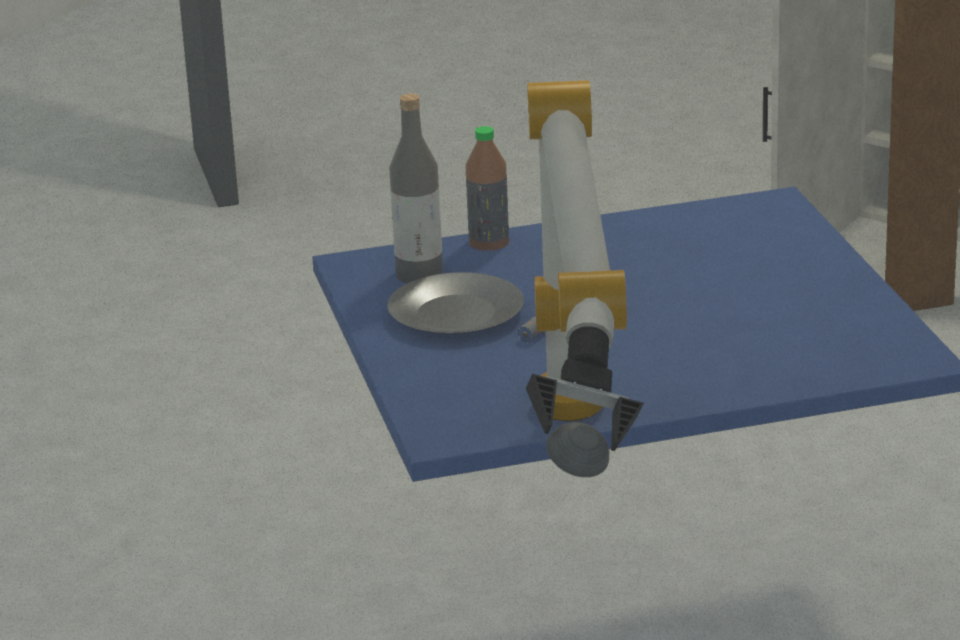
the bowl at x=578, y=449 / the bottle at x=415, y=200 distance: 3 ft
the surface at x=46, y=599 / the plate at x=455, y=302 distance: 3 ft
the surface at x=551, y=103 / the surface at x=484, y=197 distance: 2 ft
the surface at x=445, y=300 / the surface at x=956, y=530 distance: 4 ft
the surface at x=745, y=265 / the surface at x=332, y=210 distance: 6 ft
